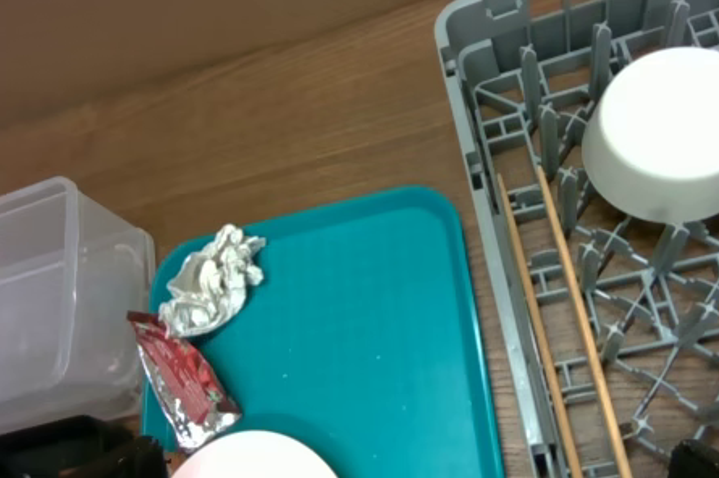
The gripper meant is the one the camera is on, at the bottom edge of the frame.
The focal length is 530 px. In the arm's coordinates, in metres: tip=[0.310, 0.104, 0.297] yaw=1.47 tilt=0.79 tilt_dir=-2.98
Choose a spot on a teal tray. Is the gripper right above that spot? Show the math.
Teal tray: pixel (346, 357)
Going straight down, the gripper lands at: (524, 456)
Offset right in the picture ≈ -0.140 m
Offset up in the picture ≈ 0.077 m
Picture right, in the arm's axes = (cos(yaw), sin(yaw)) = (cos(1.47), sin(1.47)) = (0.101, 0.995)
Picture up, in the arm's axes = (-sin(yaw), cos(yaw)) = (-0.995, 0.101)
Move = offset right · picture right + offset up · picture up = -0.140 · (0.101, 0.995) + 0.077 · (-0.995, 0.101) = (-0.091, -0.132) m
New position = tip + move = (0.310, 0.104) + (-0.091, -0.132) = (0.219, -0.028) m
Length of the move = √((-0.091)² + (-0.132)²) = 0.160 m
Lined up (within 0.02 m)? 0.160 ≥ 0.02, so no
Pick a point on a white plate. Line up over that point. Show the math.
White plate: pixel (256, 470)
Going straight down, the gripper lands at: (524, 456)
Offset right in the picture ≈ -0.211 m
Offset up in the picture ≈ -0.012 m
Picture right, in the arm's axes = (cos(yaw), sin(yaw)) = (cos(1.47), sin(1.47)) = (0.101, 0.995)
Picture up, in the arm's axes = (-sin(yaw), cos(yaw)) = (-0.995, 0.101)
Move = offset right · picture right + offset up · picture up = -0.211 · (0.101, 0.995) + (-0.012) · (-0.995, 0.101) = (-0.009, -0.211) m
New position = tip + move = (0.310, 0.104) + (-0.009, -0.211) = (0.301, -0.107) m
Length of the move = √((-0.009)² + (-0.211)²) = 0.211 m
Already lined up (within 0.02 m)? 0.211 ≥ 0.02, so no
